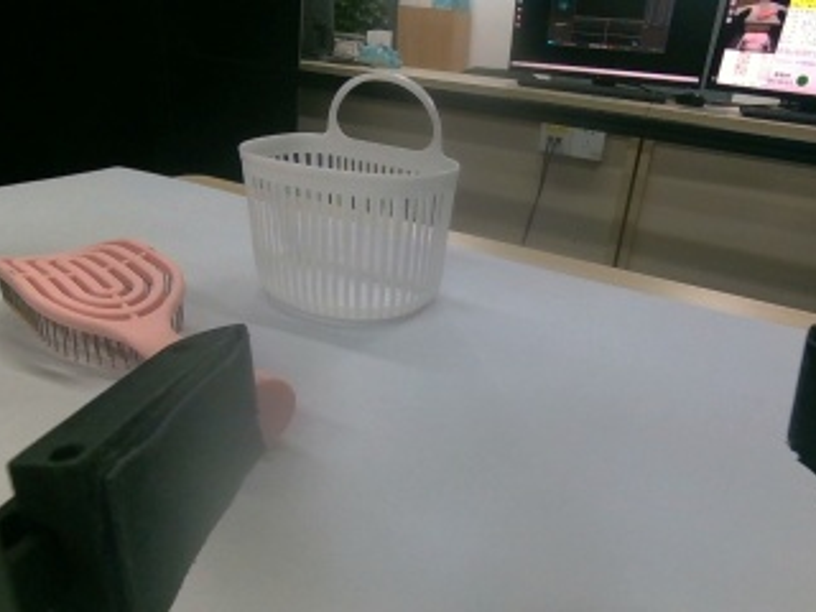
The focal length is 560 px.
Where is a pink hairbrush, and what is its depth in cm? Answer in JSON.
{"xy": [98, 297], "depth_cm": 28.2}
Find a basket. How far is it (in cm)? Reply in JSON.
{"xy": [353, 197], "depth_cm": 30.4}
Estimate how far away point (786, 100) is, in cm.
151.8
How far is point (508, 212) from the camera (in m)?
1.609
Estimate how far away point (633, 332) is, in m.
0.366
